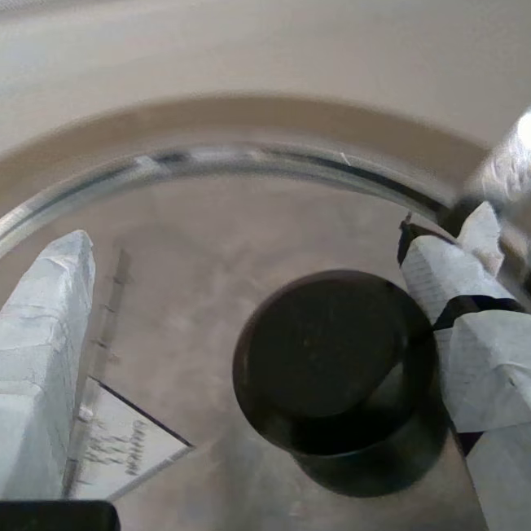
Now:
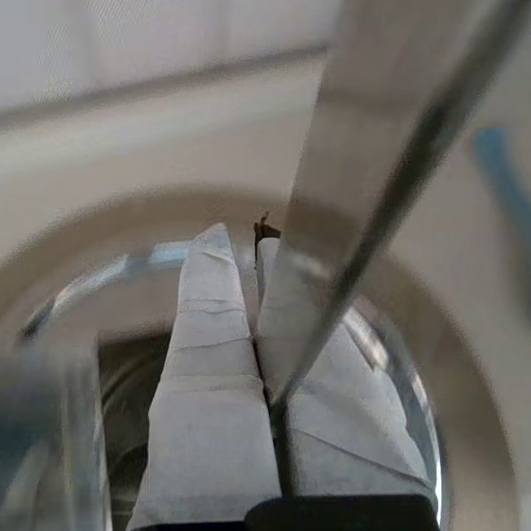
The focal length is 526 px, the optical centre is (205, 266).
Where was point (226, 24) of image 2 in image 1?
out of view
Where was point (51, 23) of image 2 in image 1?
out of view
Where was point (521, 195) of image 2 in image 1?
out of view
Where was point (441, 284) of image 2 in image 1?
out of view
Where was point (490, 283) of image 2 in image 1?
out of view
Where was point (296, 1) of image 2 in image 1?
out of view
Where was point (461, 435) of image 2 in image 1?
out of view
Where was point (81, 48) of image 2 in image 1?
out of view
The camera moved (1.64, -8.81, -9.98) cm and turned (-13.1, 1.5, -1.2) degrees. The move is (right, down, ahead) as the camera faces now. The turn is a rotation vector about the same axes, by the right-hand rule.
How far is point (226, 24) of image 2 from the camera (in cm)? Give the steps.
Same point in image 1: out of view, so can't triangulate
Depth ≈ 30.1 cm
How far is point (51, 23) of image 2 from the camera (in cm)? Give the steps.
Same point in image 1: out of view, so can't triangulate
Depth ≈ 27.2 cm
